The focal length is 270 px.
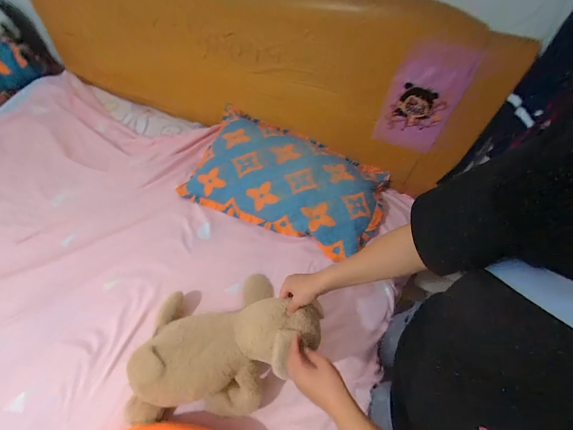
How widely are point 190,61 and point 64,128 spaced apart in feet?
2.00

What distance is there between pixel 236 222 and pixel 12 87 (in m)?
1.45

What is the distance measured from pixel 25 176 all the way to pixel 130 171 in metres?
0.39

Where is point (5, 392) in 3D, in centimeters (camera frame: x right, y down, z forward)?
(-69.9, 44.0, 66.4)

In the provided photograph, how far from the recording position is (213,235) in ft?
3.06

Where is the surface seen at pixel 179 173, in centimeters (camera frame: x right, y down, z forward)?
(-42.5, -16.7, 106.5)

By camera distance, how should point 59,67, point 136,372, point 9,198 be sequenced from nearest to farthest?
1. point 136,372
2. point 9,198
3. point 59,67

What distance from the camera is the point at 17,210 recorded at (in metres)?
1.02

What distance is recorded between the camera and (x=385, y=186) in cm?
108.1

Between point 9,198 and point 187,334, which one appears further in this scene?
point 9,198

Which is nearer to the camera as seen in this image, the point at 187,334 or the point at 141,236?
the point at 187,334

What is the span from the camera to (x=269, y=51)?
2.937 feet

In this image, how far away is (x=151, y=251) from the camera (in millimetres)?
868

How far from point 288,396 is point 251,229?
1.657 ft

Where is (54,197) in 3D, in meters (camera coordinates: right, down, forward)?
(-0.929, -0.072, 1.071)

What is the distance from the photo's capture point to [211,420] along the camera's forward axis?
25.69 inches

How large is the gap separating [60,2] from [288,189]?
123.3 cm

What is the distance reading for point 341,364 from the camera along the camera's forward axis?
71.4 centimetres

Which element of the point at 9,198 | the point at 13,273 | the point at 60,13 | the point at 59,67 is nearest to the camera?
the point at 13,273

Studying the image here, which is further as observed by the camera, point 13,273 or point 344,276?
point 13,273

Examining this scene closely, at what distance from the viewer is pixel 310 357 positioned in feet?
1.52

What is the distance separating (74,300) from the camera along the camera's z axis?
77.4 centimetres

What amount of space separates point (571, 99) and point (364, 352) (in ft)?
2.51
